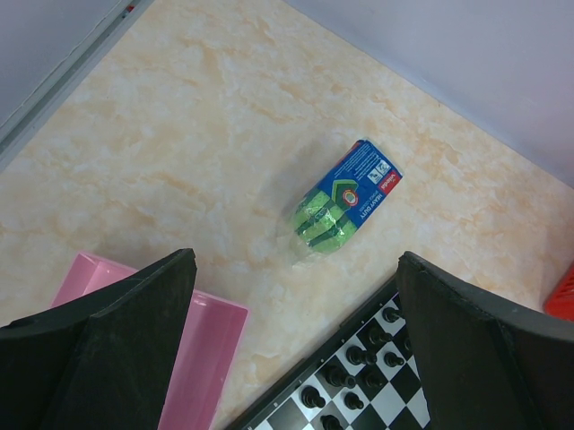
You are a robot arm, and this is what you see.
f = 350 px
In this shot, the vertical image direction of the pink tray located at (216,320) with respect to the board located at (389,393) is up.
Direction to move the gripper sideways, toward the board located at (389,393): right.
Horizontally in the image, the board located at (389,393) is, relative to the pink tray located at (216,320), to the right.
